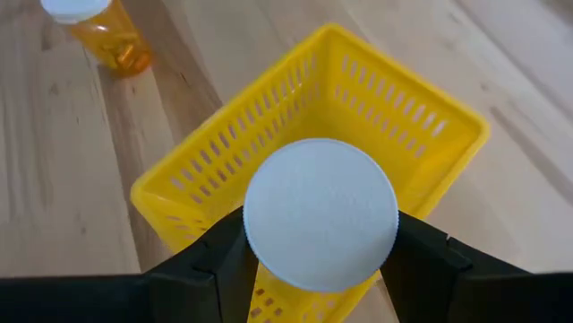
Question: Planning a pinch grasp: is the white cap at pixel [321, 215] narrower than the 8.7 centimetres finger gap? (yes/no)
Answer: yes

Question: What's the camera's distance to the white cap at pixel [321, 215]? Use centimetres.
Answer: 8 centimetres

